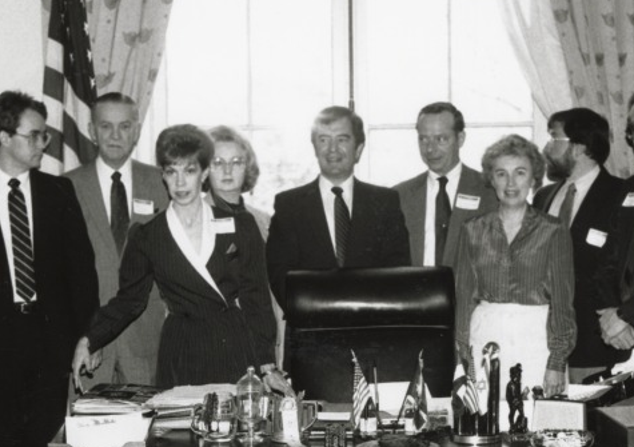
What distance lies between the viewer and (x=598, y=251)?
436 cm

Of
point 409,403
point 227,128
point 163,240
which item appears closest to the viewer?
point 409,403

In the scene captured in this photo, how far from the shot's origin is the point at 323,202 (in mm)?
4495

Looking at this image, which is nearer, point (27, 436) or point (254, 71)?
point (27, 436)

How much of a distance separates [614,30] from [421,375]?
2701 millimetres

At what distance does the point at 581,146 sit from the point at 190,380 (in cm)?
203

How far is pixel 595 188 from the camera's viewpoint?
4.46 metres

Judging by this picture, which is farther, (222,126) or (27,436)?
(222,126)

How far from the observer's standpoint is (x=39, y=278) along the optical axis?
4107 millimetres

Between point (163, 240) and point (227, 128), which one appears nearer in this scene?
point (163, 240)

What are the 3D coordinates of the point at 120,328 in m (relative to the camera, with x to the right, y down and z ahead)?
(-0.71, 0.38, 3.77)

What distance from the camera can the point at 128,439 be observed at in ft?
9.66

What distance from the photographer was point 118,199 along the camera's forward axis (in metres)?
4.73

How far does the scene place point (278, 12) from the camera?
5.14 meters

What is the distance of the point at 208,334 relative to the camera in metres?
3.87

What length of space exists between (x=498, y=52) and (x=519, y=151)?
1175 mm

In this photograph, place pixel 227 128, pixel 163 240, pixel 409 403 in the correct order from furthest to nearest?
pixel 227 128, pixel 163 240, pixel 409 403

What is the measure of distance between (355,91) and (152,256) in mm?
1683

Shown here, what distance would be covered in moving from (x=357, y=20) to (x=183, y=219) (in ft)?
5.68

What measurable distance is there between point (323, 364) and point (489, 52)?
2.24m

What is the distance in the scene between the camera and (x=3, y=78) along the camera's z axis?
15.8 ft

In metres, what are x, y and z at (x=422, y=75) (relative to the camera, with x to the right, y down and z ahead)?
(0.51, -0.72, 5.16)

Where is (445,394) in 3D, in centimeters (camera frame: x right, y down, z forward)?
(45, 60, 368)
